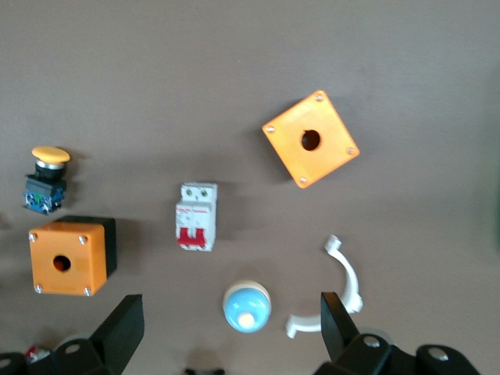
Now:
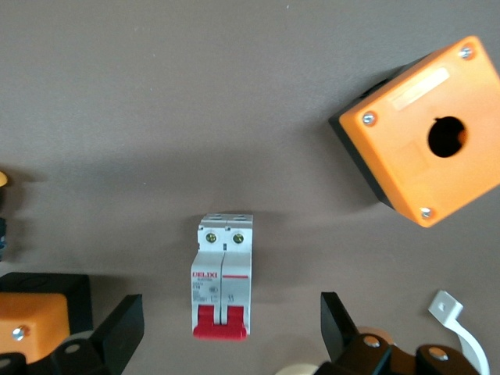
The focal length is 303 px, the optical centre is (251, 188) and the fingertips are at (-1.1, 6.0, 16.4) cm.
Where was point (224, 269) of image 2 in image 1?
[194, 207]
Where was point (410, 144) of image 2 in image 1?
[292, 144]
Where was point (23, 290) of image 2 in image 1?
[79, 222]
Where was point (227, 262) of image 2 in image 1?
[197, 204]
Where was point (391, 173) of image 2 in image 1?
[282, 158]
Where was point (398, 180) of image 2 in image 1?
[286, 162]
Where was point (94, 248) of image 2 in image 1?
[119, 201]
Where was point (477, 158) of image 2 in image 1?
[326, 152]
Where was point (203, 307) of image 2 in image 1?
[182, 228]
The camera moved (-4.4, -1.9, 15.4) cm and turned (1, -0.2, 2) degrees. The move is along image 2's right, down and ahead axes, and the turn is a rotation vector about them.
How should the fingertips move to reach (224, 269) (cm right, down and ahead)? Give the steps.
Same point in image 1: (194, 207)
Lens distortion: small
Without the rotation = (194, 207) rotated by (-1, 0.2, -2) degrees = (196, 214)
Disparity in y = 214 - 269 = -55 px
Pixels from centre = 214 - 188 = 26 px
Depth = (focal length * move down - pixels from centre * move ahead) / disparity = (303 * (-1.9) - 26 * 15.4) / (-55) = (-575.7 - 400.4) / (-55) = -976.1 / (-55) = 17.7 cm
Right of the camera = (x - centre x) * depth / focal length = (224 - 251) * 17.7 / 303 = -1.6 cm
Down from the camera = (y - centre y) * depth / focal length = (269 - 188) * 17.7 / 303 = 4.7 cm
From the fingertips = (right, down, depth) - fingertips = (-1.6, 4.7, 17.7) - (-1.1, 6.0, 16.4) = (-0.5, -1.3, 1.3) cm
Between the fingers? maybe
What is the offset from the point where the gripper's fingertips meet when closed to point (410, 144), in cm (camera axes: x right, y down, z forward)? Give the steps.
Same point in image 1: (292, 144)
Lens distortion: small
Without the rotation = (292, 144) rotated by (-1, 0.2, -2) degrees = (292, 148)
Disparity in x = 292 - 410 = -118 px
Pixels from centre = 292 - 251 = 41 px
Depth = (focal length * move right - pixels from centre * move ahead) / disparity = (303 * (-4.4) - 41 * 15.4) / (-118) = (-1333.2 - 631.4) / (-118) = -1964.6 / (-118) = 16.6 cm
Right of the camera = (x - centre x) * depth / focal length = (410 - 251) * 16.6 / 303 = 8.7 cm
Down from the camera = (y - centre y) * depth / focal length = (144 - 188) * 16.6 / 303 = -2.4 cm
From the fingertips = (right, down, depth) - fingertips = (8.7, -2.4, 16.6) - (-1.1, 6.0, 16.4) = (9.8, -8.4, 0.2) cm
Between the fingers? no
